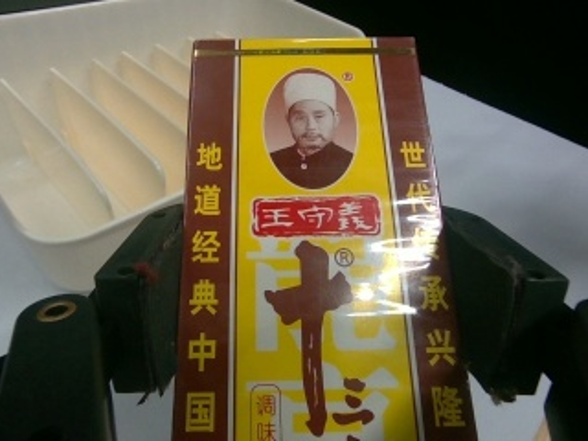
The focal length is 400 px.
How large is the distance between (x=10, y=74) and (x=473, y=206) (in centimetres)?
31.6

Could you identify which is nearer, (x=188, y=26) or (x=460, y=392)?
(x=460, y=392)

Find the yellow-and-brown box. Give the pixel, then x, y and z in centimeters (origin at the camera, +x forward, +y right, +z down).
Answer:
(316, 248), at (8.0, 0.4, 0.6)

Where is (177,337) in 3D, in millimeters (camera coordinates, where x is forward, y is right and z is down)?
(74, -22, 22)

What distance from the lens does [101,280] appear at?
6.0cm

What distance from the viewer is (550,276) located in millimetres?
64

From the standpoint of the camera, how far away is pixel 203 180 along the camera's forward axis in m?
0.08

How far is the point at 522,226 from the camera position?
0.29m

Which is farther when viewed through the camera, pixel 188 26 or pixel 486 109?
pixel 486 109

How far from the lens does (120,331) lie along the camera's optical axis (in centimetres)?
6.2

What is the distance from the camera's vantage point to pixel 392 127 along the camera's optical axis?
90 millimetres

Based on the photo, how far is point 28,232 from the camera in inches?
6.25

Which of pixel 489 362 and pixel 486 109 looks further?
pixel 486 109

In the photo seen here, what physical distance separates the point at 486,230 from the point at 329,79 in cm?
4.7

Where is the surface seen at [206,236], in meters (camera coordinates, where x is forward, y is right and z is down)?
(0.079, -0.018, 0.003)

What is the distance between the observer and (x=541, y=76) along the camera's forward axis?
616mm

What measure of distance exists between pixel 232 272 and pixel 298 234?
1.5 cm

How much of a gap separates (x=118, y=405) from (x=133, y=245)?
130 mm
